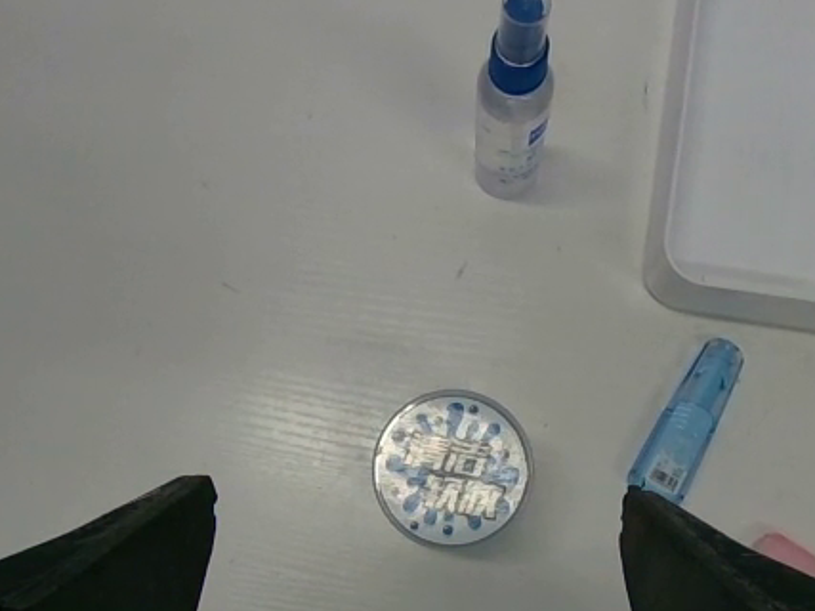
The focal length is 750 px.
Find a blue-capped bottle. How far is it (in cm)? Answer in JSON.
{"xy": [516, 75], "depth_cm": 28.1}
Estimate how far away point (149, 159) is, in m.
0.39
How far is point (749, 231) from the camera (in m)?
0.37
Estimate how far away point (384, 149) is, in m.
0.38
